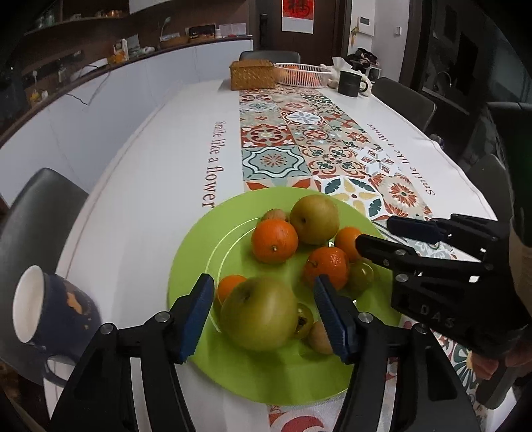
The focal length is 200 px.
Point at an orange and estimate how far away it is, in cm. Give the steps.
Location: (274, 241)
Opposite edges: (251, 243), (298, 239)
Span in pixels = √((298 - 251)² + (243 - 239)²) = 47 px
True span ≈ 4.1 cm
Distance = focal length · true span / span in pixels = 200 · 4.1 / 47 = 17.4 cm
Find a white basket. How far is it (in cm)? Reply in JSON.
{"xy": [303, 75], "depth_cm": 58.8}
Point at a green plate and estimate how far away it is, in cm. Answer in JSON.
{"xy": [199, 266], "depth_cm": 18.0}
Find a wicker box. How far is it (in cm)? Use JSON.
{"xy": [253, 75], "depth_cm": 56.2}
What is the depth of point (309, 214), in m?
0.177
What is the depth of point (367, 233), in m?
0.198
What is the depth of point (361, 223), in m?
0.205
